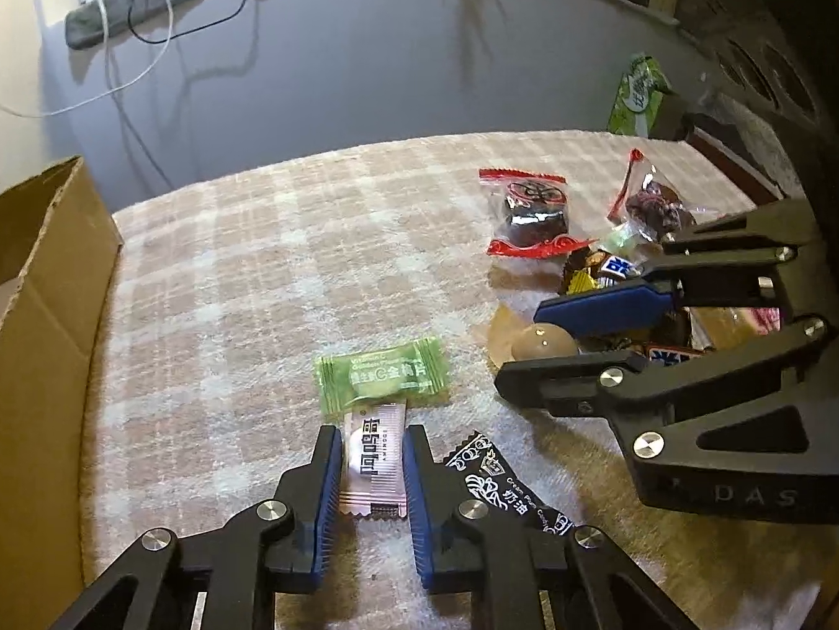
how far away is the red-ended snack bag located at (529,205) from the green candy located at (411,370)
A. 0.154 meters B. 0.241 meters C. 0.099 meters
C. 0.099 meters
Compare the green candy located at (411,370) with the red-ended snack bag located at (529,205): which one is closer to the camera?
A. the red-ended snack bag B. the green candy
B. the green candy
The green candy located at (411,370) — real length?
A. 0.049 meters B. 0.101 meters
A. 0.049 meters
